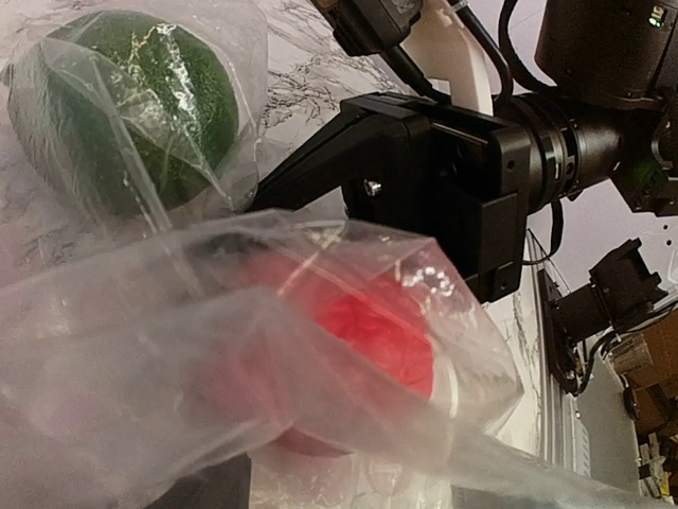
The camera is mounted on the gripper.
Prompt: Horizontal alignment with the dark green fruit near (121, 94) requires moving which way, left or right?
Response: left

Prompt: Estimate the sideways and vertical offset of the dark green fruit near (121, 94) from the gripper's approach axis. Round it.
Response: 0.08m to the left, then 0.10m up

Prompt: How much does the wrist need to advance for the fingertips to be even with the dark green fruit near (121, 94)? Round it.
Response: 0.05m

